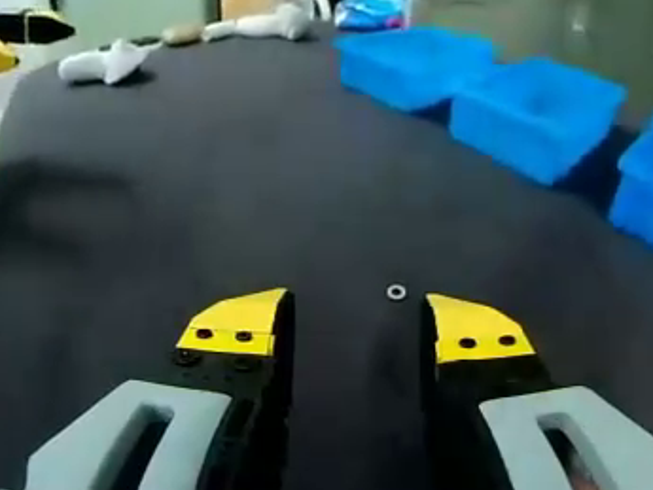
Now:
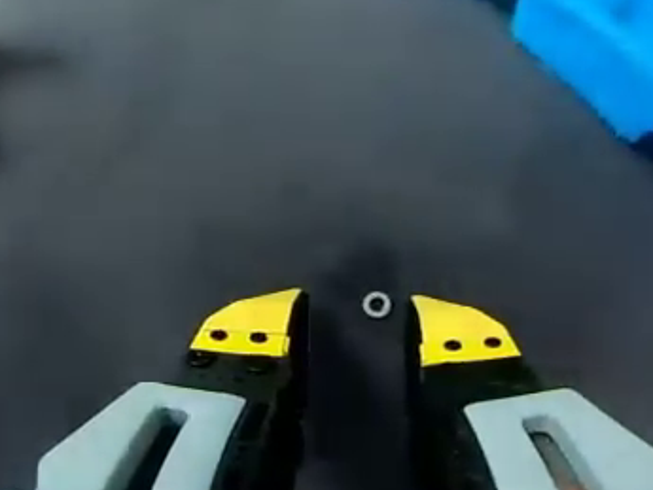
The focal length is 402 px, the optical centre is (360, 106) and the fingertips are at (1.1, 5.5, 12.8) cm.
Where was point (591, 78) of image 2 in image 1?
[514, 151]
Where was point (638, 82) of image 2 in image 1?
[548, 143]
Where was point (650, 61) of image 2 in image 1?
[556, 127]
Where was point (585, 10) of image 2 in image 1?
[505, 106]
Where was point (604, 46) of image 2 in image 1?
[521, 125]
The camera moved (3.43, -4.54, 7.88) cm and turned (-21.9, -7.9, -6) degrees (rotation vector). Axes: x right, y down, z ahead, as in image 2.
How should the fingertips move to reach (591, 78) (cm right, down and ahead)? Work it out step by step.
Same point in image 1: (514, 151)
Lens distortion: too large to triangulate
Depth: about 19.7 cm
Right of the camera: about 12.9 cm
Down from the camera: about -1.6 cm
Offset = (right, down, depth) - fingertips = (12.9, -1.6, 19.7) - (1.1, 5.5, 12.8) = (11.8, -7.1, 6.9) cm
Between the fingers? no
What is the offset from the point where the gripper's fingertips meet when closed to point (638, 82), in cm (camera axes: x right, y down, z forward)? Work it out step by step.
Same point in image 1: (548, 143)
Lens distortion: too large to triangulate
Depth: about 16.6 cm
Right of the camera: about 13.9 cm
Down from the camera: about -1.2 cm
Offset = (right, down, depth) - fingertips = (13.9, -1.2, 16.6) - (1.1, 5.5, 12.8) = (12.8, -6.7, 3.8) cm
Between the fingers? no
